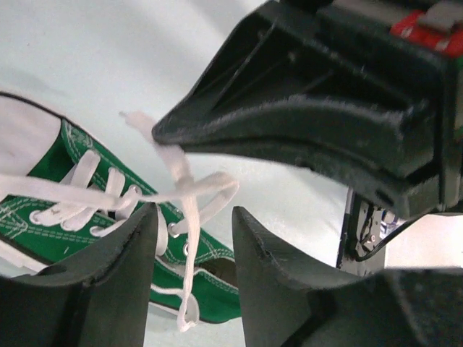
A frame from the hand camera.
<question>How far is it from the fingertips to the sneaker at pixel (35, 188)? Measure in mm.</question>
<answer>Approx. 92 mm</answer>
